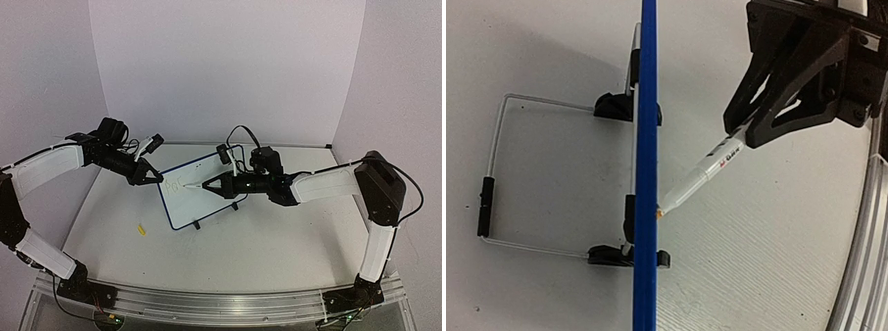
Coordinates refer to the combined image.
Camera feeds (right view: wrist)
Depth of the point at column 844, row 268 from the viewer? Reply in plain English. Relative to the camera, the point at column 844, row 268 sits at a depth of 38.9 centimetres.
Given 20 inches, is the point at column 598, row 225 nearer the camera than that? Yes
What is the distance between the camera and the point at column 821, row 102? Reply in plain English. The distance from the camera to the point at column 821, row 102 is 19.2 centimetres.
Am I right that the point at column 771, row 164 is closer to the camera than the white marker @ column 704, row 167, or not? No
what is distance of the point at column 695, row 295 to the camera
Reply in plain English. The distance between the lens and the point at column 695, row 295 is 30.7 centimetres.
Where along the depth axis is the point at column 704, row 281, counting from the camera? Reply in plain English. In camera coordinates, the point at column 704, row 281 has a depth of 31.6 centimetres.
